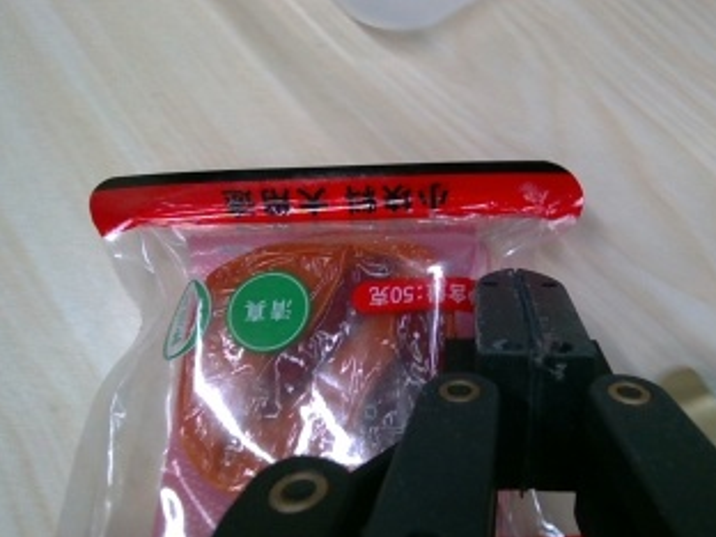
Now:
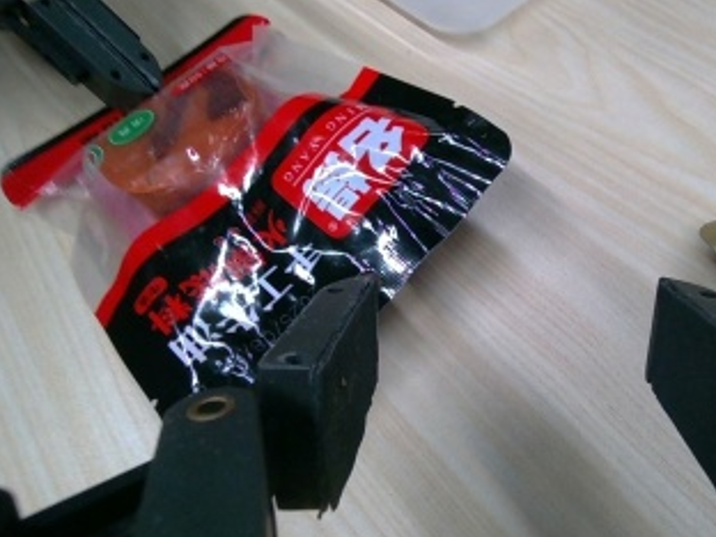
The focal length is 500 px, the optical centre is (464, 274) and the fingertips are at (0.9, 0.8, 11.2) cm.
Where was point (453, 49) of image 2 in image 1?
[381, 49]
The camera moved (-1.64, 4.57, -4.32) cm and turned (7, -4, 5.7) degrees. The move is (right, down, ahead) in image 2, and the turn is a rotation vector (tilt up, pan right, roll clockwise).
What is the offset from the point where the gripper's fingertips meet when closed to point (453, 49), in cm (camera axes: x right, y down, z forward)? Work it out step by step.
Same point in image 1: (381, 49)
Lens distortion: small
Without the rotation = (381, 49) rotated by (-7, 4, -5.7) degrees = (402, 128)
Parallax in y = 128 - 49 = 79 px
Pixels from centre = 128 - 274 = -146 px
Depth = (focal length * move down - pixels from centre * move ahead) / parallax = (500 * 4.57 - (-146) * (-4.32)) / 79 = (2285 - 630.72) / 79 = 1654.28 / 79 = 20.9 cm
Right of the camera = (x - centre x) * depth / focal length = (453 - 464) * 20.9 / 500 = -0.5 cm
Down from the camera = (y - centre y) * depth / focal length = (49 - 274) * 20.9 / 500 = -9.4 cm
Offset = (right, down, depth) - fingertips = (-0.5, -9.4, 20.9) - (0.9, 0.8, 11.2) = (-1.4, -10.2, 9.7) cm
Is that point where the fingertips would close? no
